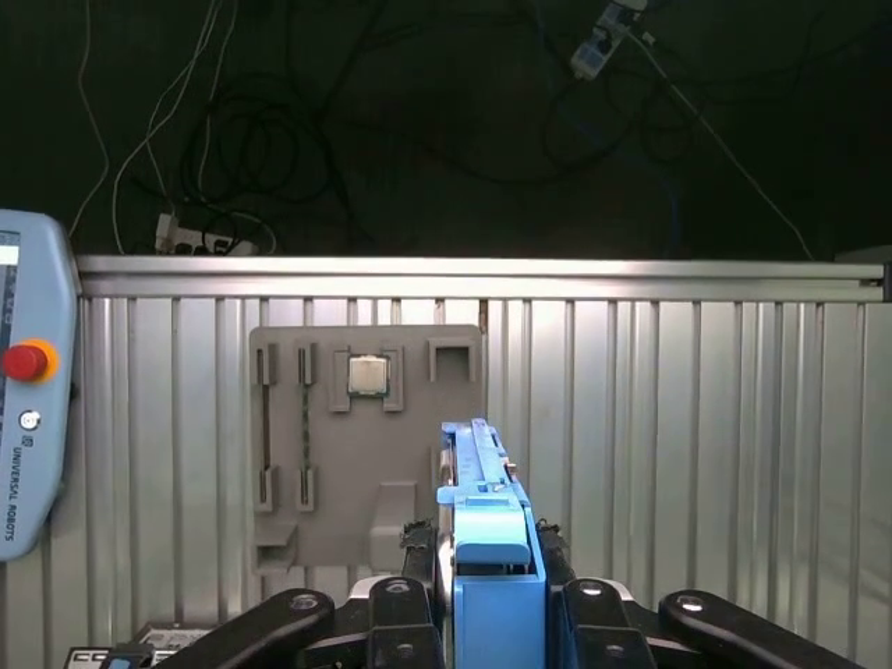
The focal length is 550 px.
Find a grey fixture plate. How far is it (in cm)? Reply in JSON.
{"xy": [322, 459], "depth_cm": 49.1}
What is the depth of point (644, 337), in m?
0.508
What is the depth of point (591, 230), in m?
1.326
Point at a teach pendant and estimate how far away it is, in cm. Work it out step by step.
Pixel: (29, 406)
Endpoints: (39, 213), (39, 535)
Size in the image = 535 − 213 = 322 px
Real size ≈ 27.3 cm
Distance = focal length × real size ÷ size in the image = 550 × 27.3 ÷ 322 = 46.6 cm
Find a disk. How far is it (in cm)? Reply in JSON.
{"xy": [482, 481], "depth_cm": 16.7}
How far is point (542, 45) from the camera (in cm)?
129.3
